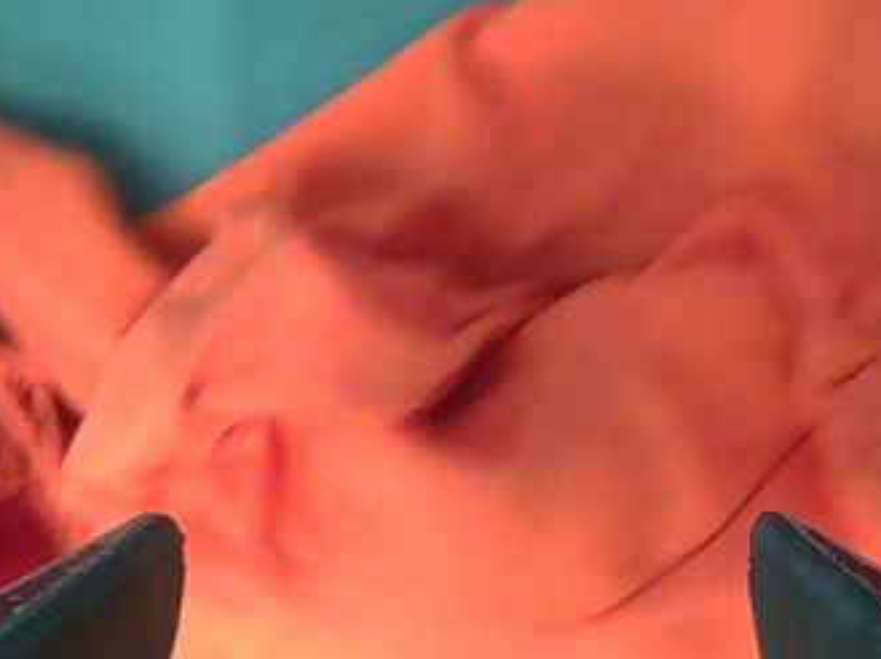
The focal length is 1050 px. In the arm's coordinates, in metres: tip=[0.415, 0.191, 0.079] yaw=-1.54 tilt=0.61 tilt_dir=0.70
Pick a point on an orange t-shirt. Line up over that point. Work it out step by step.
Orange t-shirt: at (791, 210)
Going straight down, the gripper lands at: (507, 484)
Error right in the picture ≈ 0.034 m
Error up in the picture ≈ 0.039 m
Picture right, in the arm's axes = (cos(yaw), sin(yaw)) = (cos(-1.54), sin(-1.54)) = (0.031, -1.000)
Picture up, in the arm's axes = (-sin(yaw), cos(yaw)) = (1.000, 0.031)
Move = error right × picture right + error up × picture up = 0.034 × (0.031, -1.000) + 0.039 × (1.000, 0.031) = (0.040, -0.033) m
Target = tip + move = (0.415, 0.191) + (0.040, -0.033) = (0.455, 0.158) m
Length of the move = √(0.040² + (-0.033)²) = 0.052 m
Already lined up (within 0.02 m)? 0.052 ≥ 0.02, so no
